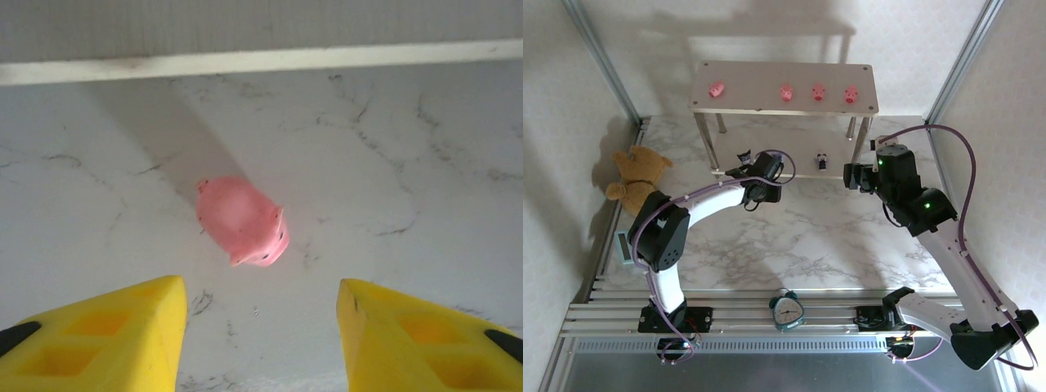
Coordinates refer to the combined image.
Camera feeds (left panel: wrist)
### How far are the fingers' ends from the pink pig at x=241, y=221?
approx. 4.8 cm

